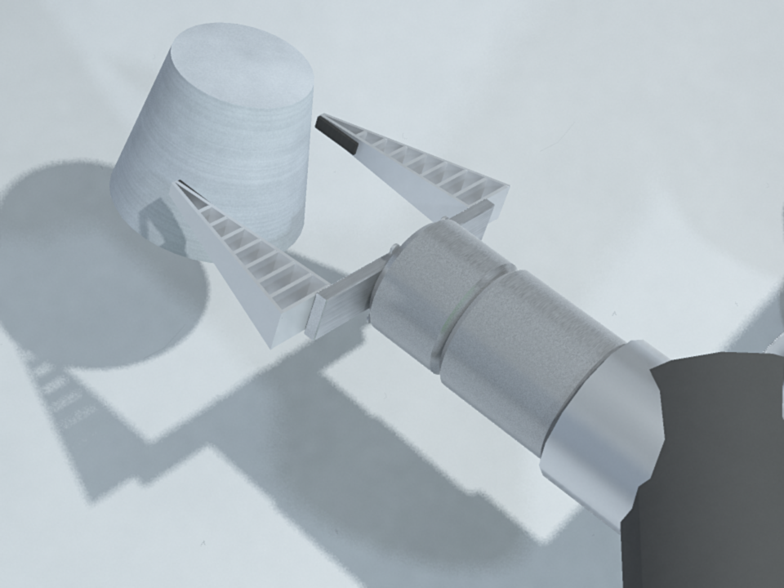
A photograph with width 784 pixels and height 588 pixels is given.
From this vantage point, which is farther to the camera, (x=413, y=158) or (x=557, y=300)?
(x=413, y=158)

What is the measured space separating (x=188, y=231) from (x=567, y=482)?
204 millimetres

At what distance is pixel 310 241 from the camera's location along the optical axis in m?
1.00

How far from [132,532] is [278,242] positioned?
0.18 meters

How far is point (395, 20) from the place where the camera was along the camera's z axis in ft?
3.53

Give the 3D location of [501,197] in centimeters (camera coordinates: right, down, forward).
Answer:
(5.0, -4.4, 84.5)

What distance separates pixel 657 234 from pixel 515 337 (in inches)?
11.39

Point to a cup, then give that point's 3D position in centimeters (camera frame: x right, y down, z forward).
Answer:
(220, 138), at (-7.3, -6.6, 79.4)

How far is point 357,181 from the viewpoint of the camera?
40.24 inches

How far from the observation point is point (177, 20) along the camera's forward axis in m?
1.07

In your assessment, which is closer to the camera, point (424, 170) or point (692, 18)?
point (424, 170)

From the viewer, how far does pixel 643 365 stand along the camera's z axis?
73.2 cm

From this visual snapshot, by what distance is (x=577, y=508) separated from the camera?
934 mm

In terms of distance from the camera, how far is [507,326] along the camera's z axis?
2.444 ft

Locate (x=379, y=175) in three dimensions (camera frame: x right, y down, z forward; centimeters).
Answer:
(-0.6, -5.4, 85.0)

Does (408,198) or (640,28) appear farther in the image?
(640,28)

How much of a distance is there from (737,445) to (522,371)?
91 mm

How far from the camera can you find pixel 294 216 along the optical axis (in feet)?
2.75
